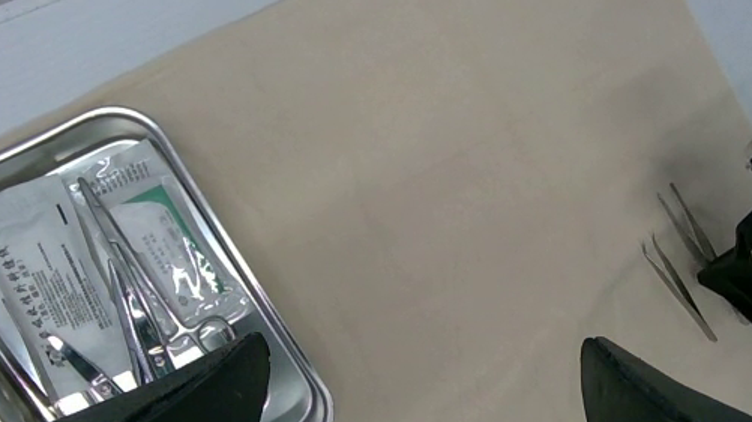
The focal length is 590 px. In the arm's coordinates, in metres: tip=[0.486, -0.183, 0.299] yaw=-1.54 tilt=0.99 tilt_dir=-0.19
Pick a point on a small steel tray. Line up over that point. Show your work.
Small steel tray: pixel (296, 416)
Where the gripper would land: (318, 327)
Error right in the image ≈ -0.014 m
Error up in the image ≈ -0.059 m
Image right, in the arm's axes = (cos(yaw), sin(yaw)) = (cos(-1.54), sin(-1.54)) = (0.031, -1.000)
Image up, in the arm's axes = (-sin(yaw), cos(yaw)) = (1.000, 0.031)
Move = error right × image right + error up × image up = -0.014 × (0.031, -1.000) + (-0.059) × (1.000, 0.031) = (-0.059, 0.012) m
Goal = tip + move = (0.486, -0.183) + (-0.059, 0.012) = (0.427, -0.171) m
Distance to move = √((-0.059)² + 0.012²) = 0.060 m
Lined up already (within 0.02 m)? 0.060 ≥ 0.02, so no
